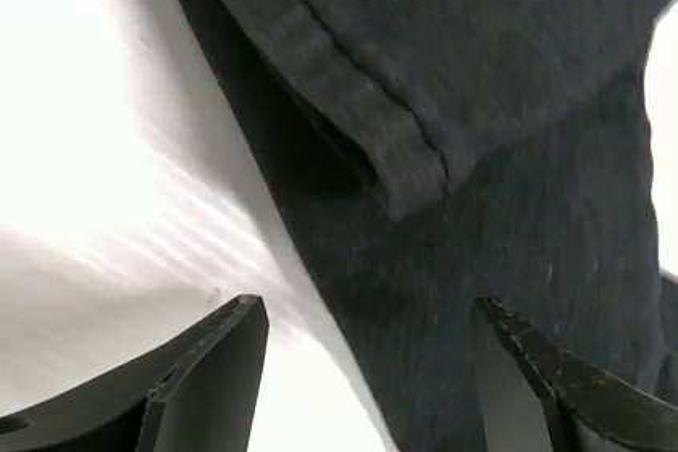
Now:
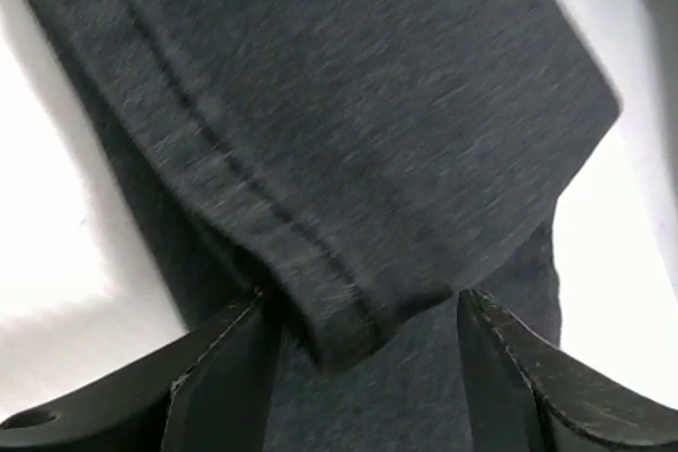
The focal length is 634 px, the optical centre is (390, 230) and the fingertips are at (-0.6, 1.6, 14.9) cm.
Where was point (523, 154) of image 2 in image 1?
out of view
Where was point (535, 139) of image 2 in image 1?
out of view
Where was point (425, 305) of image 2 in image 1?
[499, 138]
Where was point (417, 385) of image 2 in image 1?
[494, 220]
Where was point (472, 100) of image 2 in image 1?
out of view
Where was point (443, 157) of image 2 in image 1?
out of view
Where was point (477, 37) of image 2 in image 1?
out of view
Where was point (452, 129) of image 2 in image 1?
out of view
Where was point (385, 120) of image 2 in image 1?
out of view
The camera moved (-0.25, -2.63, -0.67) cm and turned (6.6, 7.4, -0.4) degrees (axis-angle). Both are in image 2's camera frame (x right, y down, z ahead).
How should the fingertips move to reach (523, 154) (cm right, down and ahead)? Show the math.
In image 1: out of view, so can't triangulate
Estimated depth ≈ 17.0 cm
Right of the camera = (x - centre x) · depth / focal length = (523 - 390) · 17.0 / 634 = 3.6 cm
Down from the camera = (y - centre y) · depth / focal length = (154 - 230) · 17.0 / 634 = -2.0 cm
From the fingertips = (right, down, depth) - fingertips = (3.6, -2.0, 17.0) - (-0.6, 1.6, 14.9) = (4.2, -3.6, 2.1) cm
If I closed now, would that point be between the fingertips? no
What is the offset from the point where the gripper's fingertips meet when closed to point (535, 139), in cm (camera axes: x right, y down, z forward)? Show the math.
In image 1: out of view, so can't triangulate
Estimated depth ≈ 17.3 cm
Right of the camera = (x - centre x) · depth / focal length = (535 - 390) · 17.3 / 634 = 4.0 cm
Down from the camera = (y - centre y) · depth / focal length = (139 - 230) · 17.3 / 634 = -2.5 cm
From the fingertips = (right, down, depth) - fingertips = (4.0, -2.5, 17.3) - (-0.6, 1.6, 14.9) = (4.6, -4.1, 2.4) cm
If I closed now, would that point be between the fingertips? no
